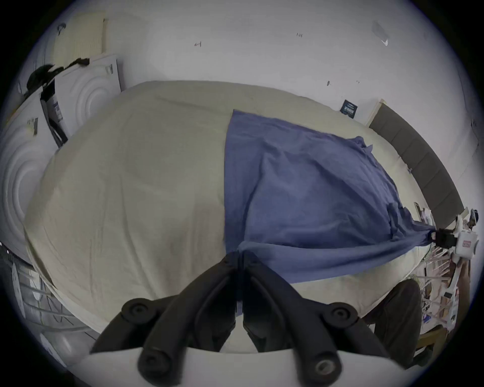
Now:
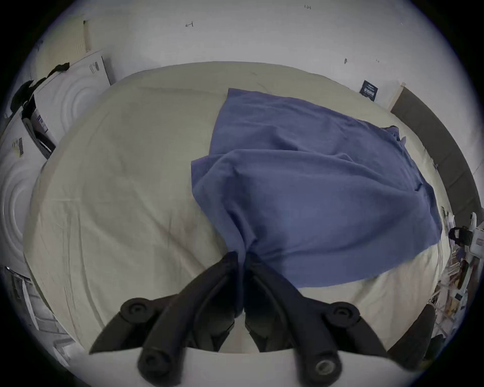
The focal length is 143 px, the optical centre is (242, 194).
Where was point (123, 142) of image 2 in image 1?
[160, 137]
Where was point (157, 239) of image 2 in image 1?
[197, 190]
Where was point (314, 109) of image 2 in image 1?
[292, 126]
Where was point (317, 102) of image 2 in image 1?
[296, 121]
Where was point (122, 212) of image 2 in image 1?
[169, 176]
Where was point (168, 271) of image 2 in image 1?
[204, 206]
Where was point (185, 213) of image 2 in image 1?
[215, 177]
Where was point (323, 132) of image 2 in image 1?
[296, 142]
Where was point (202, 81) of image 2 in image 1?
[212, 101]
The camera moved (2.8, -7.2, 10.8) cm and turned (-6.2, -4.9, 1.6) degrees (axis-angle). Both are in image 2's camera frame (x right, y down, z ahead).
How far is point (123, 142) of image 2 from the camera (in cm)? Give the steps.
Match in image 1: (160, 137)
Lens distortion: too large to triangulate
Depth by eye ≈ 17.4 cm
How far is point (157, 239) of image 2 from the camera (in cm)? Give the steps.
Match in image 1: (197, 190)
Lens distortion: too large to triangulate
Depth by eye ≈ 11.5 cm
